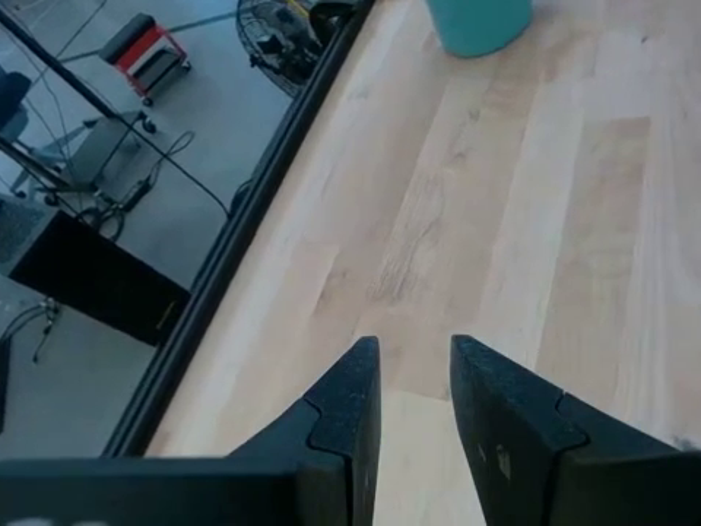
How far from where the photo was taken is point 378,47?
0.588m

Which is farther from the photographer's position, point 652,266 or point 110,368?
point 110,368

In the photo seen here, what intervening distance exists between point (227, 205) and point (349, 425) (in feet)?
7.497

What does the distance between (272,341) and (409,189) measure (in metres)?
0.185

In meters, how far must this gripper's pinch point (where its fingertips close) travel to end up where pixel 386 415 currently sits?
0.240

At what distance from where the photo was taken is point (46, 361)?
7.345 feet

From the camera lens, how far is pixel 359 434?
0.223 ft

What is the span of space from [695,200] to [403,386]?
23.7 centimetres

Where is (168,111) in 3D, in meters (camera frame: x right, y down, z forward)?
(-1.179, -0.982, 3.115)

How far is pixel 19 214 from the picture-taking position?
1695 mm

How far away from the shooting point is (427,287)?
14.66 inches

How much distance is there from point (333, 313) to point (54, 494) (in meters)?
0.368

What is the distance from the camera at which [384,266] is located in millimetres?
403

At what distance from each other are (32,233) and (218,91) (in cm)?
169.9

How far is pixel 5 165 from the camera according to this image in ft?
10.430

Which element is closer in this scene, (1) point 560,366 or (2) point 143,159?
(1) point 560,366

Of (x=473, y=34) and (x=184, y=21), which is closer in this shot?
(x=473, y=34)

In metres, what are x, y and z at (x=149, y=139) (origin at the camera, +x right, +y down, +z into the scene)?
(-1.271, -0.782, 3.042)

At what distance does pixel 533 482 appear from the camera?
6.3 centimetres

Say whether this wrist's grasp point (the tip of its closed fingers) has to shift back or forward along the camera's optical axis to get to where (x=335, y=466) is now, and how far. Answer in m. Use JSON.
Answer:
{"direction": "back", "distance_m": 0.055}

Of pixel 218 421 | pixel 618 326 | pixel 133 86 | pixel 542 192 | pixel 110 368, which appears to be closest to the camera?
pixel 618 326

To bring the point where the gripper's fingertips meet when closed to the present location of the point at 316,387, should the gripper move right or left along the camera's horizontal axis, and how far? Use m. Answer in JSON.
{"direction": "left", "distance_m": 0.020}

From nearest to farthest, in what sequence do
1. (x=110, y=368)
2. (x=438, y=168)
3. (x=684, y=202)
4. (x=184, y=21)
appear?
1. (x=684, y=202)
2. (x=438, y=168)
3. (x=110, y=368)
4. (x=184, y=21)

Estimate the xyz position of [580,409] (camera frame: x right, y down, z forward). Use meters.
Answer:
(0.033, 0.021, 0.067)

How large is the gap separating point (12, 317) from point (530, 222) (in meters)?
3.009

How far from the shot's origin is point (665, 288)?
28.9cm

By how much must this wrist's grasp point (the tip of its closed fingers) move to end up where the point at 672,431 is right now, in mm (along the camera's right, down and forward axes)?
(162, 72, 140)
